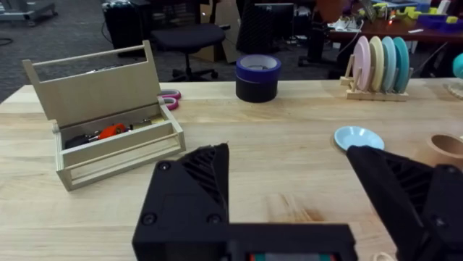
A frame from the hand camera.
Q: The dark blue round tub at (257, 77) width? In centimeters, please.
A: roughly 8.9 centimeters
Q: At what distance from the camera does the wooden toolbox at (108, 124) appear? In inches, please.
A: roughly 18.5 inches
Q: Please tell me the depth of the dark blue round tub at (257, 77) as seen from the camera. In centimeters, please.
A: roughly 54.1 centimeters
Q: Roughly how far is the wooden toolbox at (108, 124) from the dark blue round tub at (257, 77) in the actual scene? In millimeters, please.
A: roughly 299 millimeters
